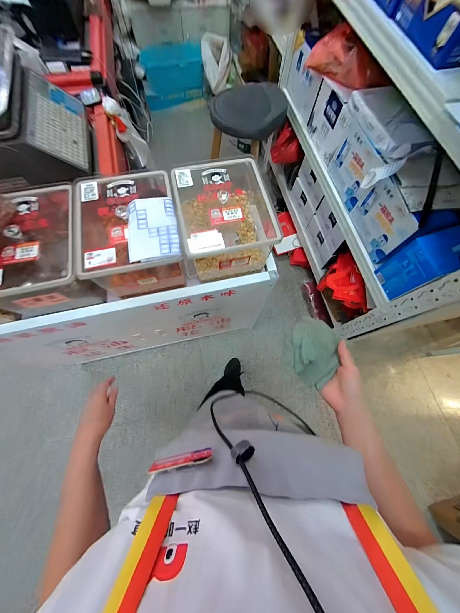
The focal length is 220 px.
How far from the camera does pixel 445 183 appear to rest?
711mm

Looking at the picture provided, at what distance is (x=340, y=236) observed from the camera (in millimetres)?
1046

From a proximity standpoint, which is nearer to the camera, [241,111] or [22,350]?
[241,111]

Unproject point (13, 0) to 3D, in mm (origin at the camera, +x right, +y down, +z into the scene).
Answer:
(-784, -1106, 792)

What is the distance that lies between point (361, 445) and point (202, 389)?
39.31 inches

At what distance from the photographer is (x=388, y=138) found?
72.7 centimetres

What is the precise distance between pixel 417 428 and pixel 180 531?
1393 mm

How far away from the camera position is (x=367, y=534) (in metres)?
0.185

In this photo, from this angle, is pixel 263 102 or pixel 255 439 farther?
pixel 263 102

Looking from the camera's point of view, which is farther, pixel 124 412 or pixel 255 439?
pixel 124 412

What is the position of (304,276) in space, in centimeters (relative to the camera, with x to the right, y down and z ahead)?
(48.2, -19.6, 140.9)

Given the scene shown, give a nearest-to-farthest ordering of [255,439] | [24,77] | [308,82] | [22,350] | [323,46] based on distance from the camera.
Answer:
[255,439]
[24,77]
[323,46]
[308,82]
[22,350]

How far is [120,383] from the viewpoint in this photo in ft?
4.118

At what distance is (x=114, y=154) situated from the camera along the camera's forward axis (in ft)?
2.456

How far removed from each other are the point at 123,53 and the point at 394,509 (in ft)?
7.450

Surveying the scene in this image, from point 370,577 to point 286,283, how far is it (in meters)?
1.371

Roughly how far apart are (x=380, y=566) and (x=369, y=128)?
1100 mm

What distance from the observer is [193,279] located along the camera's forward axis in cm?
72.3

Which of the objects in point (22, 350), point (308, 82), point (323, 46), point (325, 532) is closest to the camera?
point (325, 532)

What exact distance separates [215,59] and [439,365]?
2506 mm

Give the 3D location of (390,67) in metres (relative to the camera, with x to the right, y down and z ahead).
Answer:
(0.497, -0.743, 0.679)

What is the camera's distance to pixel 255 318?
1319mm

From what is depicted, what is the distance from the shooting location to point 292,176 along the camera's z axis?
135.6cm
